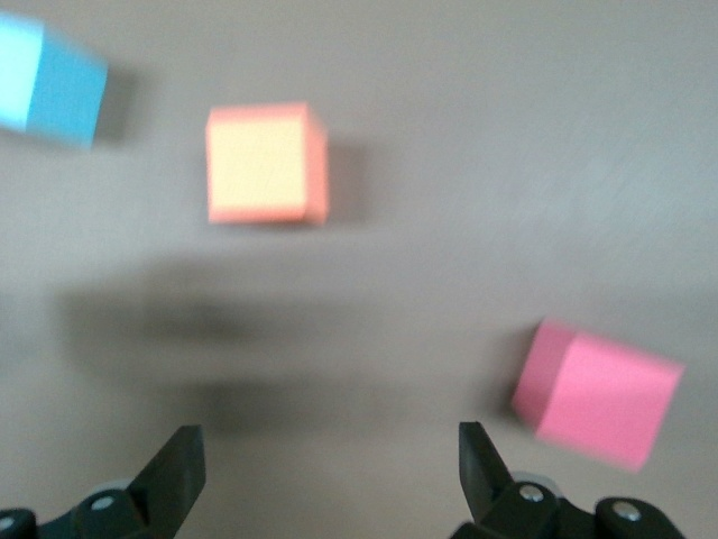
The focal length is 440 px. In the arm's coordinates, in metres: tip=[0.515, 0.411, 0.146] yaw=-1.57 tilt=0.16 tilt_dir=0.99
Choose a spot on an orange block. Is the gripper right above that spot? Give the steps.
Orange block: pixel (264, 163)
Where the gripper would land: (372, 348)
Offset right in the image ~ -0.054 m
Offset up in the image ~ 0.119 m
Image right, in the arm's axes = (cos(yaw), sin(yaw)) = (cos(-1.57), sin(-1.57)) = (0.001, -1.000)
Image up, in the arm's axes = (-sin(yaw), cos(yaw)) = (1.000, 0.001)
Move = offset right * image right + offset up * image up = -0.054 * (0.001, -1.000) + 0.119 * (1.000, 0.001) = (0.119, 0.054) m
New position = tip + move = (0.515, 0.411) + (0.119, 0.054) = (0.634, 0.465) m
Length of the move = sqrt(0.119**2 + 0.054**2) = 0.131 m
Lined up (within 0.02 m)? 0.131 >= 0.02, so no
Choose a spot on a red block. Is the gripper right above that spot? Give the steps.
Red block: pixel (594, 393)
Where the gripper would land: (372, 348)
Offset right in the image ~ 0.129 m
Offset up in the image ~ -0.013 m
Image right, in the arm's axes = (cos(yaw), sin(yaw)) = (cos(-1.57), sin(-1.57)) = (0.001, -1.000)
Image up, in the arm's axes = (-sin(yaw), cos(yaw)) = (1.000, 0.001)
Move = offset right * image right + offset up * image up = 0.129 * (0.001, -1.000) + (-0.013) * (1.000, 0.001) = (-0.013, -0.129) m
New position = tip + move = (0.515, 0.411) + (-0.013, -0.129) = (0.502, 0.282) m
Length of the move = sqrt((-0.013)**2 + (-0.129)**2) = 0.130 m
Lined up (within 0.02 m)? 0.130 >= 0.02, so no
